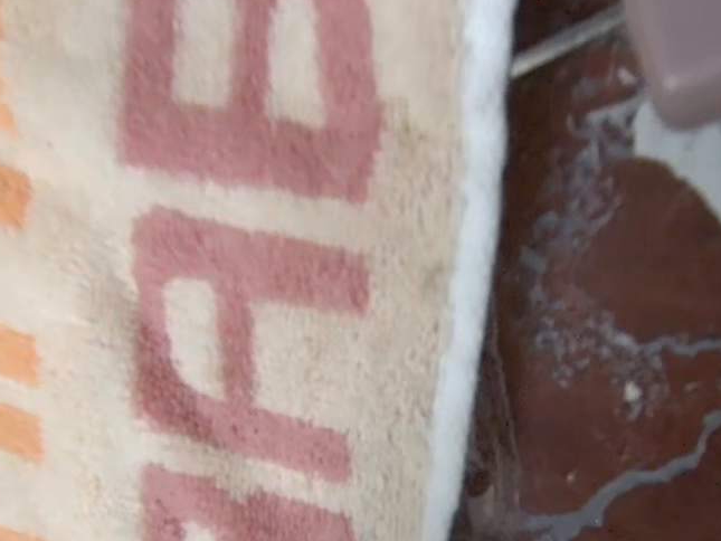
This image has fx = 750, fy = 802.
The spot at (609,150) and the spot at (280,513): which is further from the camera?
I'd go with the spot at (280,513).
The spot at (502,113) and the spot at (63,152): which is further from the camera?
I'd go with the spot at (63,152).
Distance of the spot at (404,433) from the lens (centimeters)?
It's about 11.3 cm away.
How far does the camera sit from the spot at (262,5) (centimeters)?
11.4 cm from the camera.
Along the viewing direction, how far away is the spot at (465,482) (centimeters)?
The spot at (465,482) sits about 12.1 cm away.
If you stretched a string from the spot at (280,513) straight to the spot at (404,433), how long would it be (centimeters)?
approx 3.0 cm
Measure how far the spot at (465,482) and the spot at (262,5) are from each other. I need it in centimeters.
They're about 7.4 cm apart.
